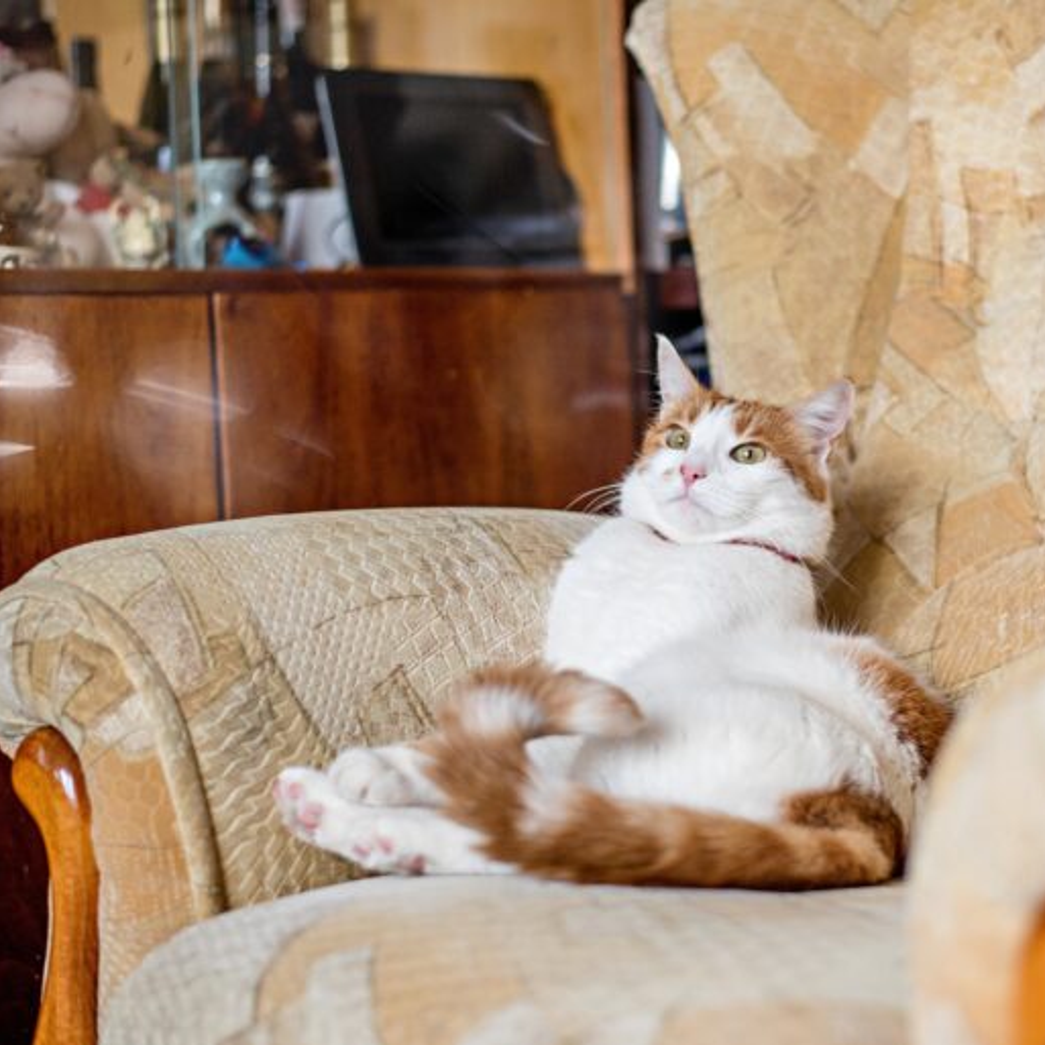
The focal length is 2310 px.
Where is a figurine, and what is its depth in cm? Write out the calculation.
Pixel: (17, 216)
Edges: (13, 161), (17, 265)
Apparent size = √((17 - 13)² + (265 - 161)²) = 104 px
Real size ≈ 8.6 cm
Depth = focal length × real size / apparent size = 2310 × 8.6 / 104 = 191.0 cm
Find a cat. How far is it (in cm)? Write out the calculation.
Pixel: (665, 693)
Edges: (383, 870), (830, 534)
Apparent size = √((830 - 383)² + (870 - 534)²) = 559 px
Real size ≈ 32.6 cm
Depth = focal length × real size / apparent size = 2310 × 32.6 / 559 = 134.7 cm
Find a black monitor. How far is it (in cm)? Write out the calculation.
Pixel: (451, 170)
Edges: (318, 100), (581, 233)
Apparent size = √((581 - 318)² + (233 - 100)²) = 295 px
Real size ≈ 28.7 cm
Depth = focal length × real size / apparent size = 2310 × 28.7 / 295 = 224.7 cm
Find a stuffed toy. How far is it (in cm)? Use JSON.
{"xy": [3, 106], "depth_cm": 191.6}
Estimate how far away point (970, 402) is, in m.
1.68
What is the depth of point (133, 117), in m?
2.06
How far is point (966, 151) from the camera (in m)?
1.71
